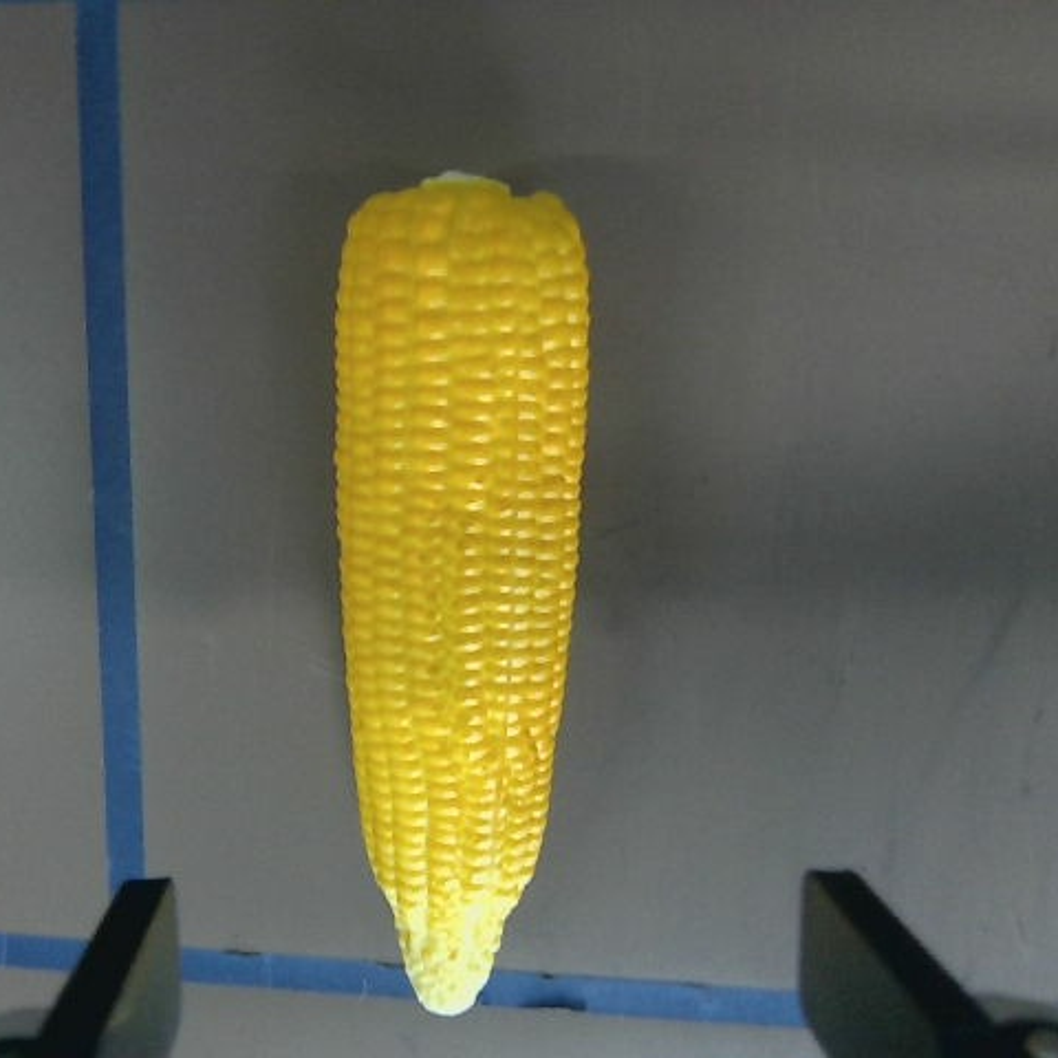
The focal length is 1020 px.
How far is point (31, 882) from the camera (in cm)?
26.6
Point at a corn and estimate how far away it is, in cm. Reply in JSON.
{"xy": [461, 303], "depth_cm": 18.9}
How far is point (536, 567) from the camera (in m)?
0.201
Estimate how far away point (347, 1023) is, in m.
0.265
